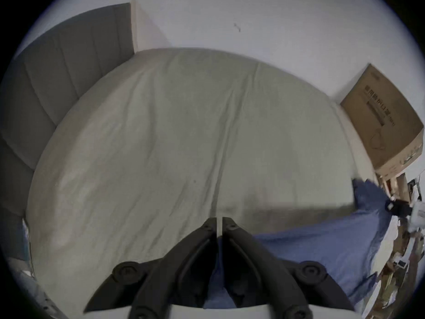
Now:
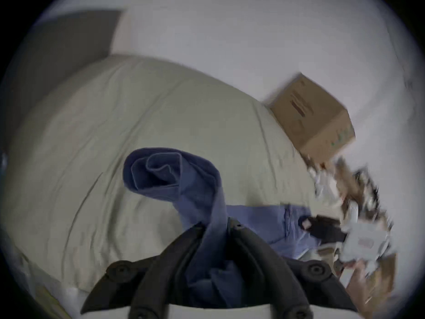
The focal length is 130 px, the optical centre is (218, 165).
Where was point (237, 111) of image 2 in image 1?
[325, 123]
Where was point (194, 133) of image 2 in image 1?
[298, 189]
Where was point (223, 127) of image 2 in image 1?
[324, 162]
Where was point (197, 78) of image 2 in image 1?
[263, 70]
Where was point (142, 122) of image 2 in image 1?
[211, 183]
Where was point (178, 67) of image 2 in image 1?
[233, 54]
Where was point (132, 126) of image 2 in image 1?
[192, 195]
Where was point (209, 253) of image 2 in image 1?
on the gripper
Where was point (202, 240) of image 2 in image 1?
on the gripper
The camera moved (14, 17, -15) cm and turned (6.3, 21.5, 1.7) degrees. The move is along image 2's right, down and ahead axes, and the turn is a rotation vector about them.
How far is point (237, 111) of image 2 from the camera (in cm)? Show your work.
In image 1: (325, 123)
Lens distortion: too large to triangulate
Estimated depth ≈ 67.0 cm
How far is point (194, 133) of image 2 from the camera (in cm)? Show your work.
In image 1: (298, 189)
Lens distortion: too large to triangulate
Estimated depth ≈ 40.0 cm
